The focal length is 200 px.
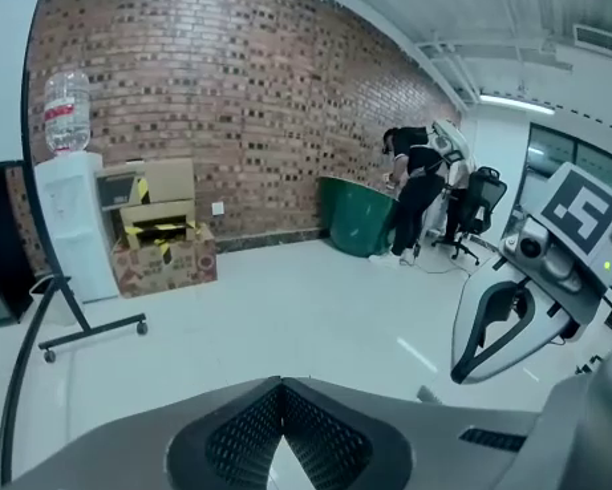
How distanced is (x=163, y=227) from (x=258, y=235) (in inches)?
35.98

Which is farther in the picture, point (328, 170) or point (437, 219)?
point (437, 219)

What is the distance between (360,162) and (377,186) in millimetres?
493

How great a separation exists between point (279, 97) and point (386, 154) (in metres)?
1.561

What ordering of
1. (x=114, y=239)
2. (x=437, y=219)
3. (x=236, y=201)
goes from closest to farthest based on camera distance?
1. (x=114, y=239)
2. (x=236, y=201)
3. (x=437, y=219)

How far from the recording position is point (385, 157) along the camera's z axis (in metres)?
2.435

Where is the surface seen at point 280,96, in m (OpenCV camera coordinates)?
(-0.174, -1.205, 1.442)

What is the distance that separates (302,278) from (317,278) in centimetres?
12.2

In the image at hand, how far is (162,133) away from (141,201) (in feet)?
1.802

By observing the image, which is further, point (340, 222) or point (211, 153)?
point (340, 222)

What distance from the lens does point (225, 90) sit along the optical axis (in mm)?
1199

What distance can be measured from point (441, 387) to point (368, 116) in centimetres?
243.9

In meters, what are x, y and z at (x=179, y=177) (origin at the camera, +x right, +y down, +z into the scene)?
(-0.683, -0.395, 0.970)

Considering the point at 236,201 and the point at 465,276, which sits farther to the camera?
the point at 465,276

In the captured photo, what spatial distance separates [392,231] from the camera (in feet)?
5.899

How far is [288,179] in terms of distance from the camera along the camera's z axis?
178.1 centimetres

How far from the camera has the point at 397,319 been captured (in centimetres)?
113.2

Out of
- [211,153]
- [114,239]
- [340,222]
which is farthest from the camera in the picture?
[340,222]

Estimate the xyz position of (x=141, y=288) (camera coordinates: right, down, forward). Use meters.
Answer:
(-0.981, 0.239, 0.946)

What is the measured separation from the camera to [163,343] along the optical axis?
2.319 ft

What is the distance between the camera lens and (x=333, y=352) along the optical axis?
84.0cm

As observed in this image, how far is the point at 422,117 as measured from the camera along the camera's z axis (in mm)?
2603

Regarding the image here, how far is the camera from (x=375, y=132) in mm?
2167
